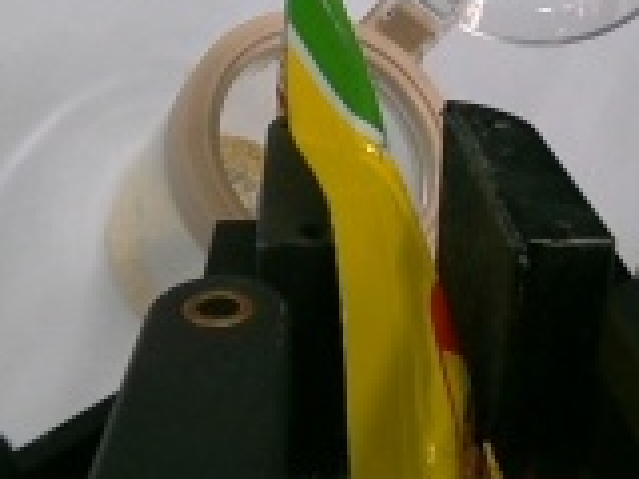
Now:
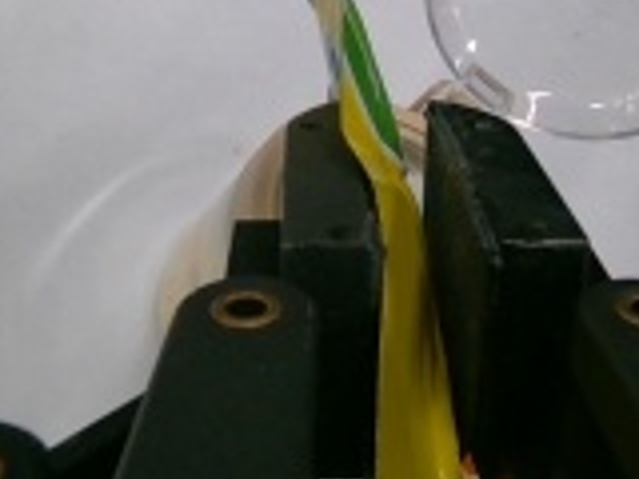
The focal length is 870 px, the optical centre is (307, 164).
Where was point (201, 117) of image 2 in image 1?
[151, 39]
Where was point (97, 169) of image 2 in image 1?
[42, 96]
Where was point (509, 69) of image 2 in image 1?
out of view
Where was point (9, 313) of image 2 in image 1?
out of view
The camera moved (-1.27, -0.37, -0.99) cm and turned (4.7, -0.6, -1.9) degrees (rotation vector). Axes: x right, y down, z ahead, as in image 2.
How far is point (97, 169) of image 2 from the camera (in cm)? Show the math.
Same point in image 1: (42, 96)
Lens distortion: small
Corrected for the turn = (42, 96) rotated by (-4.7, 0.6, 1.9) degrees = (54, 159)
Disparity in x = 54 - 97 = -43 px
Pixels from centre = 54 - 307 = -253 px
Depth = (focal length × move right - pixels from centre × move ahead) / disparity = (870 × (-1.27) - (-253) × (-0.99)) / (-43) = (-1104.9 - 250.47) / (-43) = -1355.37 / (-43) = 31.5 cm
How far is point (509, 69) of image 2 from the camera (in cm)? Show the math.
Same point in image 1: out of view, so can't triangulate
Depth by eye ≈ 24.1 cm
